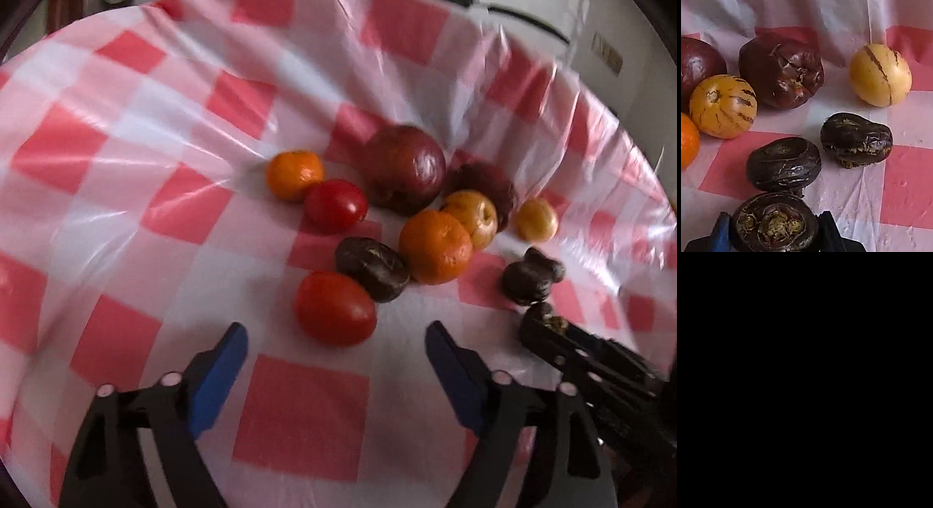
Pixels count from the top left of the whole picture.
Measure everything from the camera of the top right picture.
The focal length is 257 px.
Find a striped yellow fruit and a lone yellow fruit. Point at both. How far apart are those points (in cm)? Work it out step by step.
Striped yellow fruit: at (722, 105), depth ≈ 15.6 cm
Lone yellow fruit: at (880, 74), depth ≈ 14.5 cm
Offset across the image ≈ 10.1 cm
Depth offset = 15.6 - 14.5 = 1.1 cm
Straight-line distance = √(offset across the image² + depth offset²) = √(10.1² + 1.1²) = 10.2 cm
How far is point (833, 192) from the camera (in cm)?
14.0
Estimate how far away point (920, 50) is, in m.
0.160
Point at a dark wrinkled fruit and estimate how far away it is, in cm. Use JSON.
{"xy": [775, 232], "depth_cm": 10.5}
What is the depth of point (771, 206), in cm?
11.5
